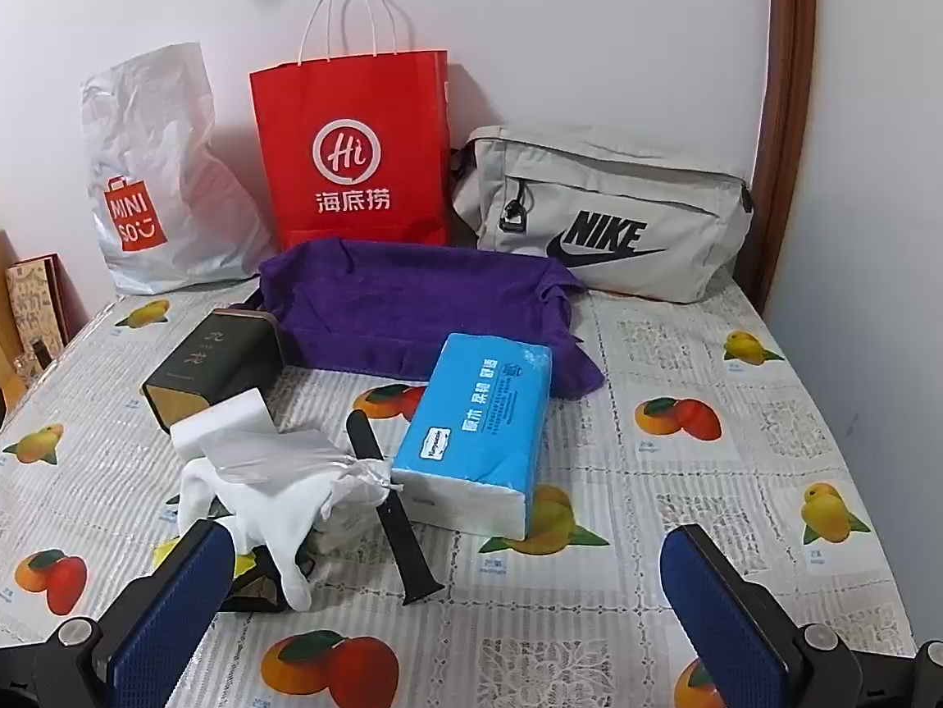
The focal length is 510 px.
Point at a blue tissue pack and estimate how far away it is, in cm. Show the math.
Location: (467, 458)
Edge pixels: (411, 422), (539, 444)
Apparent size = sqrt((539 - 411)**2 + (444 - 422)**2) = 130 px
Actual size ~ 8.7 cm
Depth = focal length * actual size / apparent size = 510 * 8.7 / 130 = 34.1 cm
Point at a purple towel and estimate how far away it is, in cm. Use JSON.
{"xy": [353, 306], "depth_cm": 55.8}
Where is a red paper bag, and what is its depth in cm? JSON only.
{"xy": [353, 131], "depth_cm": 54.3}
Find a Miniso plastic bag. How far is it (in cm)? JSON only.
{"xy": [175, 221], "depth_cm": 53.0}
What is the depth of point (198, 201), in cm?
53.3
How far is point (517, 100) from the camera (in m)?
0.618
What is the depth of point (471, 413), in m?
0.344
